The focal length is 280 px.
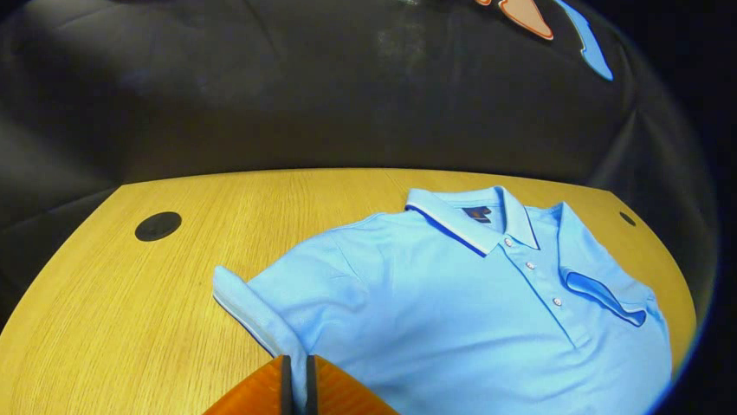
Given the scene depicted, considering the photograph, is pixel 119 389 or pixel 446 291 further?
pixel 446 291

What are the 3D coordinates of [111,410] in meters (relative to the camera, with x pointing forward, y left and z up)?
(0.056, 0.129, -0.119)

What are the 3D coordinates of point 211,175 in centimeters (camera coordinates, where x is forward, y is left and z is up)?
(33.1, 20.7, 5.6)

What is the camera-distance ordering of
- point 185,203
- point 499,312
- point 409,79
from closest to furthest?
point 499,312
point 185,203
point 409,79

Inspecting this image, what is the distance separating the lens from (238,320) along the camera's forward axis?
0.14m

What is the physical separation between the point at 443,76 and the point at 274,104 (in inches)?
8.76

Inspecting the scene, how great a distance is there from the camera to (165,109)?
0.25 m

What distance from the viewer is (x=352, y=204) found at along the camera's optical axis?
29.6 cm

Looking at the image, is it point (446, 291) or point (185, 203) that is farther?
point (185, 203)

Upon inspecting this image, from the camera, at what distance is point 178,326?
125 millimetres

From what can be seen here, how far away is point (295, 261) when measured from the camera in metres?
0.20

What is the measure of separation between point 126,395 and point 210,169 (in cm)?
32.5

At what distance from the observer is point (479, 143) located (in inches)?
15.97

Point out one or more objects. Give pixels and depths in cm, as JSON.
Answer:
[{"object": "wooden table", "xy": [128, 311], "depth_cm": 12.2}, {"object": "light blue polo shirt", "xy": [466, 320], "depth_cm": 16.8}]

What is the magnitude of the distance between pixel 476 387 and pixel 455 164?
1.197 ft

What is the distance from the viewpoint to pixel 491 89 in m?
0.35

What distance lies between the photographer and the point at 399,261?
216 mm

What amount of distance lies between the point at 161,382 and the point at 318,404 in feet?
0.31
